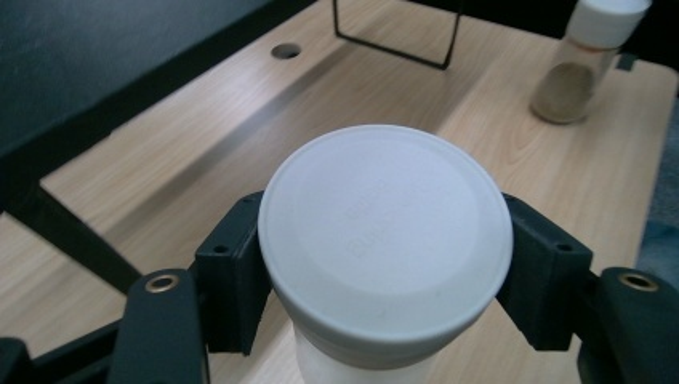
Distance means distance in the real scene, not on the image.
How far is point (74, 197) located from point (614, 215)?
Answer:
768 millimeters.
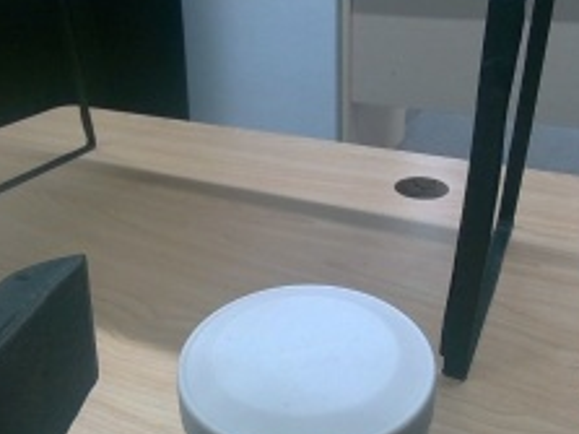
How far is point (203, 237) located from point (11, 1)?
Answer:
791 millimeters.
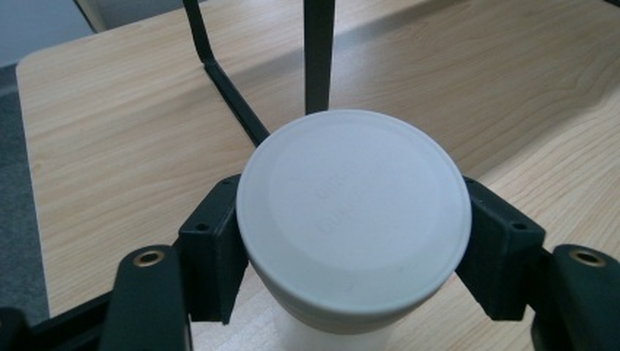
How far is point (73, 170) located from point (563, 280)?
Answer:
461 millimeters.
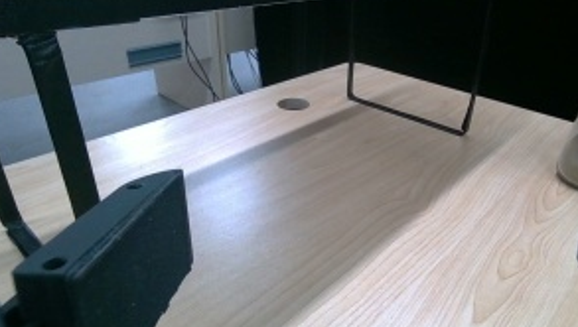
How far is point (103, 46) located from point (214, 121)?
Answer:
1242 millimeters.
